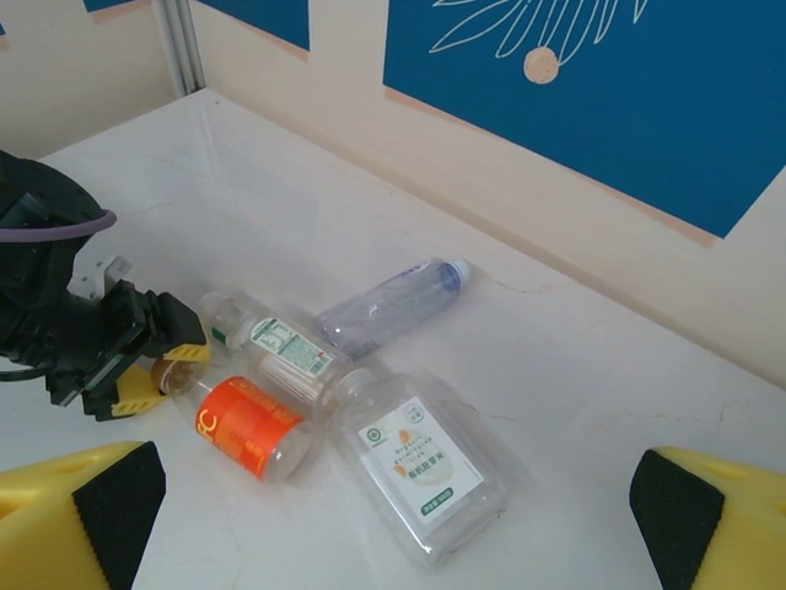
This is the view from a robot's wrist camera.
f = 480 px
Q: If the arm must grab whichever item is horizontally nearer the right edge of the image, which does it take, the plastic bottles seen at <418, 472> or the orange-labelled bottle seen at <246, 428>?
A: the plastic bottles
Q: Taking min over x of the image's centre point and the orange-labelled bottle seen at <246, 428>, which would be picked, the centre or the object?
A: the object
